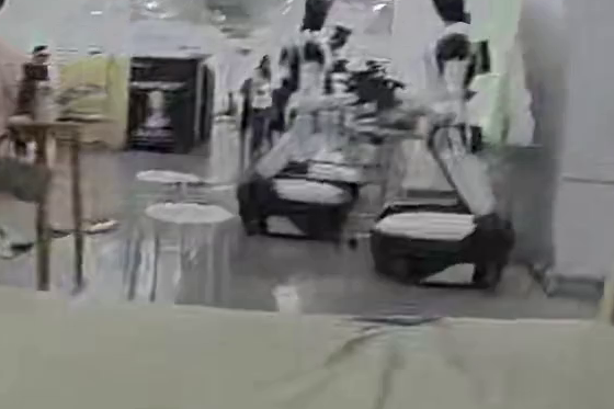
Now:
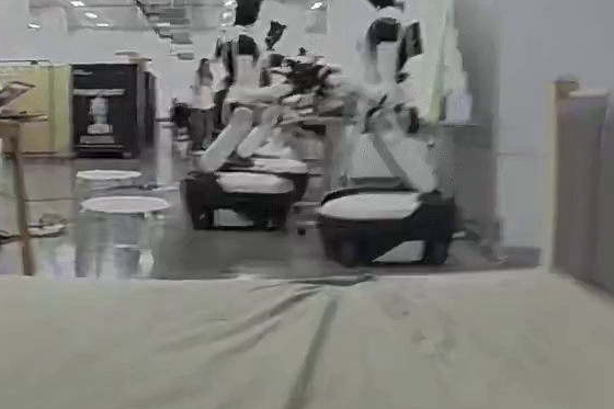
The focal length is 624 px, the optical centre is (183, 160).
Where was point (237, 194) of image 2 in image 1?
[293, 202]
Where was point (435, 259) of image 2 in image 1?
[487, 283]
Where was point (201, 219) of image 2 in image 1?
[254, 225]
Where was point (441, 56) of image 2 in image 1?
[507, 74]
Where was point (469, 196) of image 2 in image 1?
[525, 220]
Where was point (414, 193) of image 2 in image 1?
[471, 215]
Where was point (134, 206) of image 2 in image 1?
[192, 217]
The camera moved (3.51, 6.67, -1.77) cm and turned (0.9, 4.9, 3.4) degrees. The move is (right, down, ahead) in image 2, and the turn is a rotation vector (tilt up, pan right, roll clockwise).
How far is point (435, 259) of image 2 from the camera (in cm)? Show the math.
Same point in image 1: (487, 283)
Lens distortion: too large to triangulate
Depth ≈ 288.9 cm
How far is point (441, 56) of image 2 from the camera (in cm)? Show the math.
Same point in image 1: (507, 74)
Lens distortion: too large to triangulate
Depth ≈ 343.3 cm
